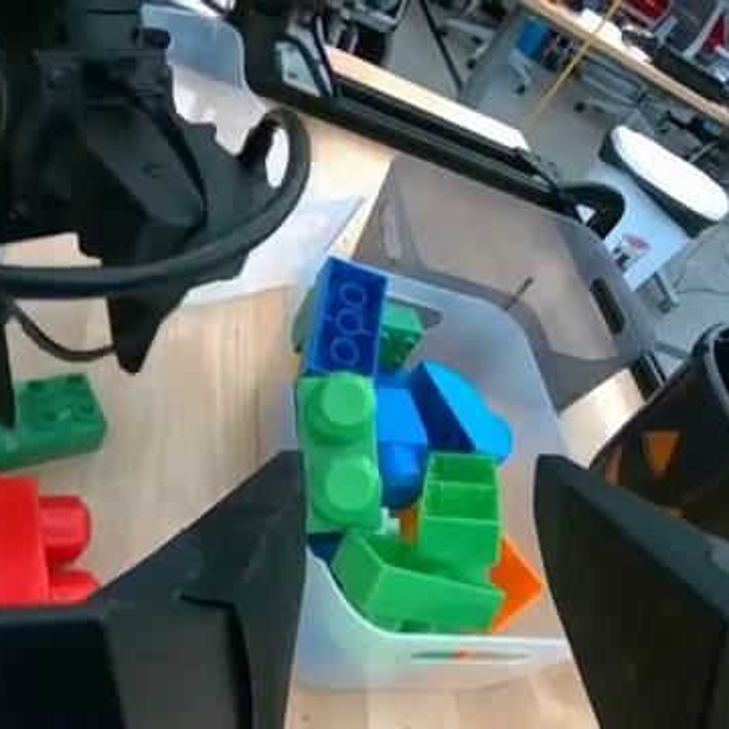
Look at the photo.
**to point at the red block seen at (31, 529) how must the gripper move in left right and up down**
About 12.9 cm to the left and 7.8 cm down.

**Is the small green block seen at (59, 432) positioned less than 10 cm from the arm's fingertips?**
no

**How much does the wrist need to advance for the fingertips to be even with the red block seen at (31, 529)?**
Approx. 10.1 cm.

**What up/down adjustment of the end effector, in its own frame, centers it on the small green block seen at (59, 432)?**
The up/down offset of the small green block seen at (59, 432) from the tool axis, in gripper coordinates, is 6.6 cm down.

